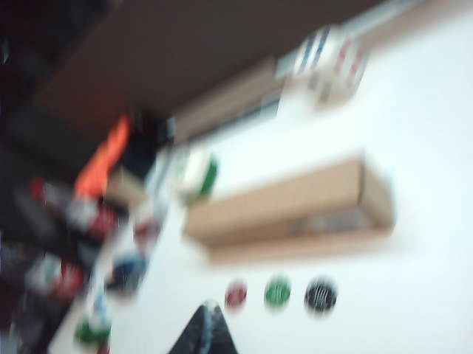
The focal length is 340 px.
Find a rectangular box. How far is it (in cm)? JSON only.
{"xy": [341, 198], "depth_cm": 34.1}
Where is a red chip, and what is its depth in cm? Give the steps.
Position in the image: (235, 295)
Endpoints: (236, 282), (236, 306)
Size in the image = 306 - 282 = 24 px
True size ≈ 3.3 cm
Distance = focal length × true size / size in the image = 340 × 3.3 / 24 = 46.8 cm
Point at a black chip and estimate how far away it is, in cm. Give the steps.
Position in the image: (321, 294)
Endpoints: (304, 296), (336, 296)
Size in the image = 336 - 304 = 32 px
True size ≈ 3.7 cm
Distance = focal length × true size / size in the image = 340 × 3.7 / 32 = 39.3 cm
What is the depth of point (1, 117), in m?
0.983
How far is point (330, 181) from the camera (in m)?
0.366
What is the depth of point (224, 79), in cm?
80.0
